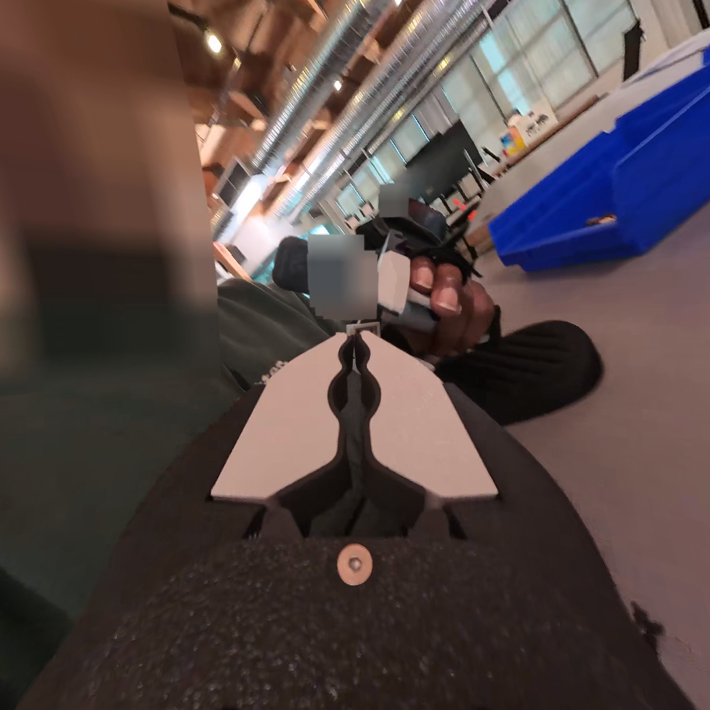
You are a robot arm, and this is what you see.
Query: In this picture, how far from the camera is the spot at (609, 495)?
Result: about 0.166 m
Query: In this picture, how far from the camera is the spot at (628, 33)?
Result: about 2.206 m
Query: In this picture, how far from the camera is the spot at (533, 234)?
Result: about 0.496 m
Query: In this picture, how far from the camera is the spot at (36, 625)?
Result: about 0.172 m
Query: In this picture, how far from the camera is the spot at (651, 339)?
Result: about 0.231 m
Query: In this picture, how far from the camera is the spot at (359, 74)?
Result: about 4.535 m
